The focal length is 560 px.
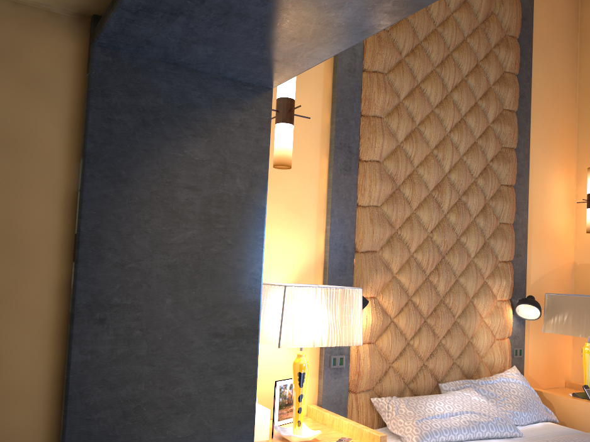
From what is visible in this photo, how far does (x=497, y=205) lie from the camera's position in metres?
4.18

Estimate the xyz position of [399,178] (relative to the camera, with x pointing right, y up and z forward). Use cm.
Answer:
(69, 28, 370)

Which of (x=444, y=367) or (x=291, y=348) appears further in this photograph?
(x=444, y=367)

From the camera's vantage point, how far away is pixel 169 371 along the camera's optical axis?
167cm

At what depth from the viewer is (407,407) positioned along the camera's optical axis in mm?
3361

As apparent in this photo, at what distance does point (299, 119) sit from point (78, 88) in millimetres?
1932

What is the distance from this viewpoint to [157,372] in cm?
165

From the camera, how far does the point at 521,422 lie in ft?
11.9

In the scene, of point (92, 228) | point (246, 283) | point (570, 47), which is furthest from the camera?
point (570, 47)

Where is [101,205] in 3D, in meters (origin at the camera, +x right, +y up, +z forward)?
(-0.55, 0.04, 1.59)

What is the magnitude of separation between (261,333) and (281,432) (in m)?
0.54

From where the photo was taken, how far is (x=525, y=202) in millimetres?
4408

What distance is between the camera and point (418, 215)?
379 cm

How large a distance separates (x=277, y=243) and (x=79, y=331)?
1832mm

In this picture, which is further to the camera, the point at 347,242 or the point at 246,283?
the point at 347,242

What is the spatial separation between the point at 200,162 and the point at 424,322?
8.20ft

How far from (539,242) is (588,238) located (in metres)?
0.50

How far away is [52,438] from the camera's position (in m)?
1.53

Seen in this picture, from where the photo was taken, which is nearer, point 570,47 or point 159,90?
point 159,90

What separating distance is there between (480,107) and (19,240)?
11.4 feet

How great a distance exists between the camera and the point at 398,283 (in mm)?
3650

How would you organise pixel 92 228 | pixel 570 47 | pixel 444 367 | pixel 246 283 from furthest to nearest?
pixel 570 47 > pixel 444 367 > pixel 246 283 > pixel 92 228

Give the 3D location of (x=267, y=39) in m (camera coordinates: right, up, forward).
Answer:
(-0.07, 0.48, 1.50)
